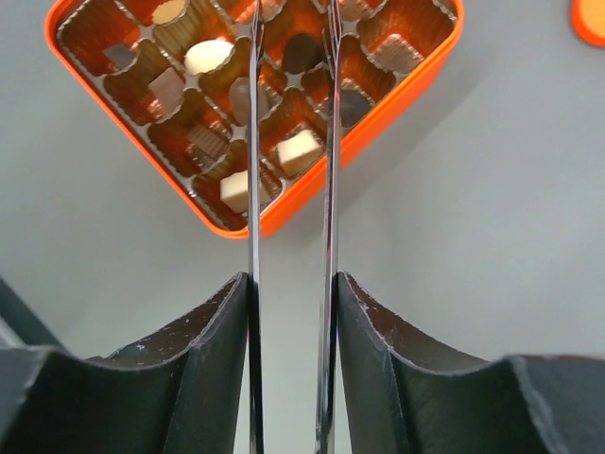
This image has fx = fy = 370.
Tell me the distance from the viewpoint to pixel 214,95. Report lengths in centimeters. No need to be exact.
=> 23
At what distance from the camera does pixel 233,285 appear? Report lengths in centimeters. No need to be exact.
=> 13
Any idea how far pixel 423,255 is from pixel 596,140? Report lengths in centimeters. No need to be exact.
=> 13
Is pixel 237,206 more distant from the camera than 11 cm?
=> Yes
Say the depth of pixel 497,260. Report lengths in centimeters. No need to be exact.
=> 24
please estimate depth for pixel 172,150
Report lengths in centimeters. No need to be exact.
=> 23
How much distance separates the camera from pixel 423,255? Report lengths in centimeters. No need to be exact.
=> 25
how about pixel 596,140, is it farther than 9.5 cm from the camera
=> Yes
